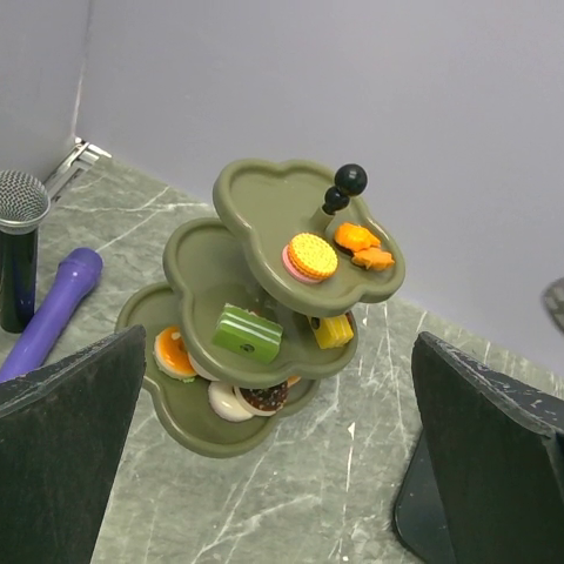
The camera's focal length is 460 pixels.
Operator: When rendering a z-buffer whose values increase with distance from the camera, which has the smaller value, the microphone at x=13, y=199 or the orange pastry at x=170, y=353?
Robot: the microphone
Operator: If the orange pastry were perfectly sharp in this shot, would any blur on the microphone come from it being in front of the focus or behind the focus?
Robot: in front of the focus
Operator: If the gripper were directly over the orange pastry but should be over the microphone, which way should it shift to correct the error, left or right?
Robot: left
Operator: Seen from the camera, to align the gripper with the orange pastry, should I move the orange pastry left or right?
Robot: right
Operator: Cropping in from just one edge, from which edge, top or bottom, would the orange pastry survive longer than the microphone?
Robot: top
